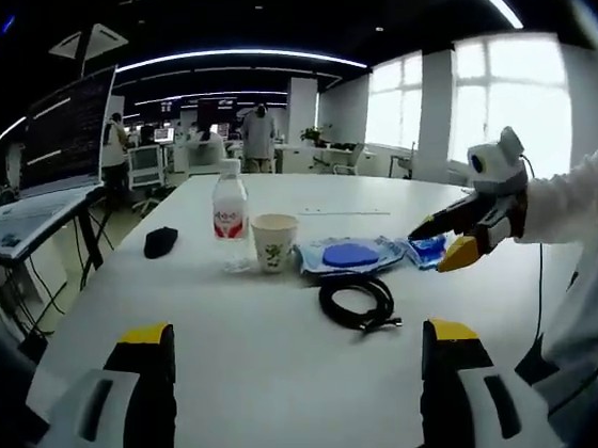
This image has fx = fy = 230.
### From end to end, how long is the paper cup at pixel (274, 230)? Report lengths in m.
About 0.095 m, I think.

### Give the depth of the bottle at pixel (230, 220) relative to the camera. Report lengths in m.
Estimated at 0.312 m.

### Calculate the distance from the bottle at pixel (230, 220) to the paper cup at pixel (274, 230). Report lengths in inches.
~2.6 in

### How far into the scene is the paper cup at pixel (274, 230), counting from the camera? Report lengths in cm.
The paper cup at pixel (274, 230) sits about 32.4 cm away.

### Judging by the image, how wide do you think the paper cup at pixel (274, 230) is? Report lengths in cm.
Around 5.7 cm, I'd say.

